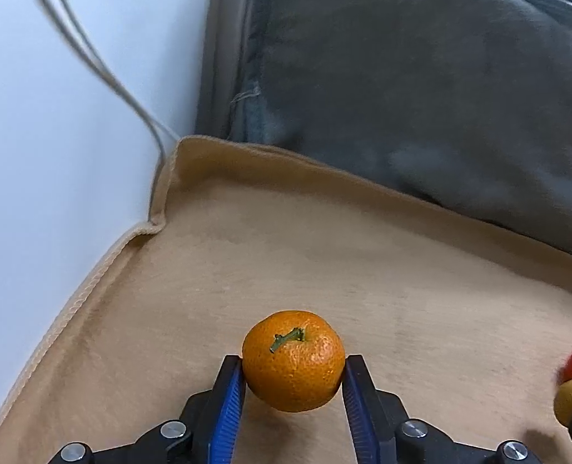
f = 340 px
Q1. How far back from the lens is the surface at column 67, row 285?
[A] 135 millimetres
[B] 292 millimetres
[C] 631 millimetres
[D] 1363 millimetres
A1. A

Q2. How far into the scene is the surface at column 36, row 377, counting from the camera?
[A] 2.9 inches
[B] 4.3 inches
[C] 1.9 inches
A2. B

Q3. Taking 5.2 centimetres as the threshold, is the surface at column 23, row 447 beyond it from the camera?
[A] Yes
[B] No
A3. A

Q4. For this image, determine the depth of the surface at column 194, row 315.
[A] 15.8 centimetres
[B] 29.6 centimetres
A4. A

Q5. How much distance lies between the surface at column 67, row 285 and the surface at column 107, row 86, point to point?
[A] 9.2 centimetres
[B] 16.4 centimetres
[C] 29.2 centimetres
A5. A

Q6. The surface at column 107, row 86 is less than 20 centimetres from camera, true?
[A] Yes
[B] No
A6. A

